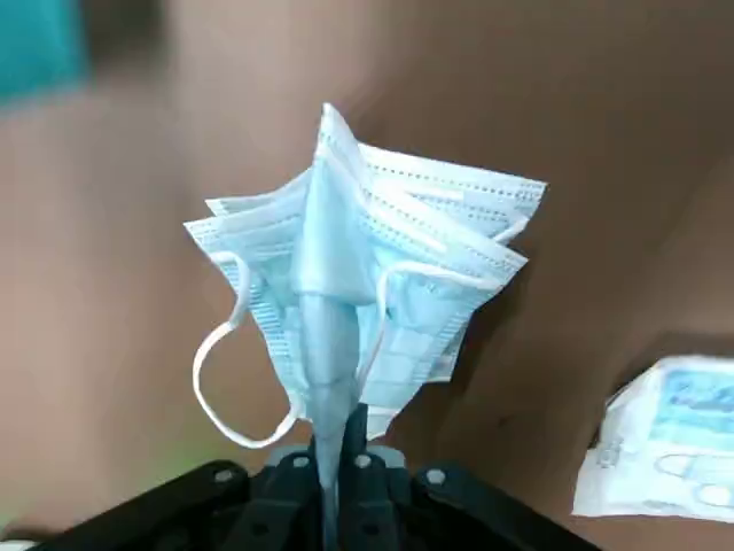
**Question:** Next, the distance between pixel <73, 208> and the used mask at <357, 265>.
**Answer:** The real-world distance between pixel <73, 208> and the used mask at <357, 265> is approximately 18.3 cm.

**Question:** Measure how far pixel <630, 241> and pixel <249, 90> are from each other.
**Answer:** The actual distance between pixel <630, 241> and pixel <249, 90> is close to 17.9 cm.

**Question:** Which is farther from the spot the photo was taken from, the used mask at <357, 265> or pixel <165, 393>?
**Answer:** Between the used mask at <357, 265> and pixel <165, 393>, the greater distance from the camera belongs to pixel <165, 393>.

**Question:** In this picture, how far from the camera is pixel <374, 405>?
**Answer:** The depth of pixel <374, 405> is 17.3 cm.

